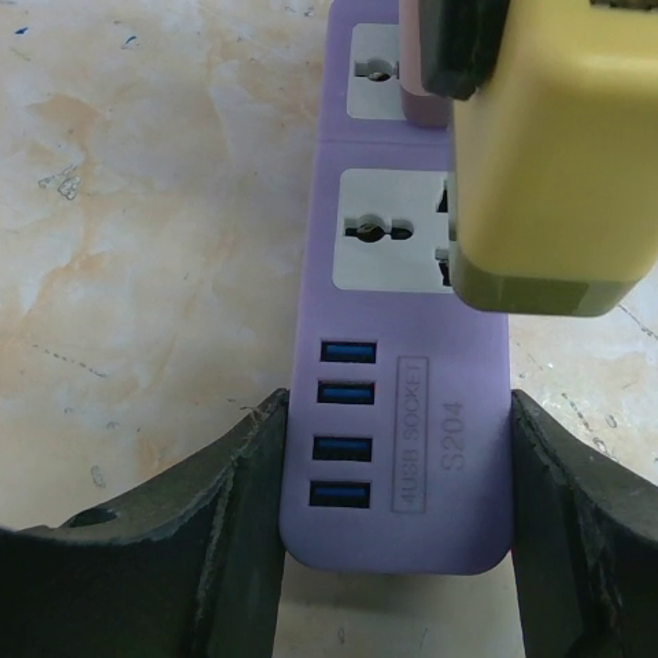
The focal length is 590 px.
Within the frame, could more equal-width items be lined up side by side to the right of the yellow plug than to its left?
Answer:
no
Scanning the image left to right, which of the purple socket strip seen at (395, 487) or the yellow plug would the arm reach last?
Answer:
the yellow plug
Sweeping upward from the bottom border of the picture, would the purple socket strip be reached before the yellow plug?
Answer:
yes
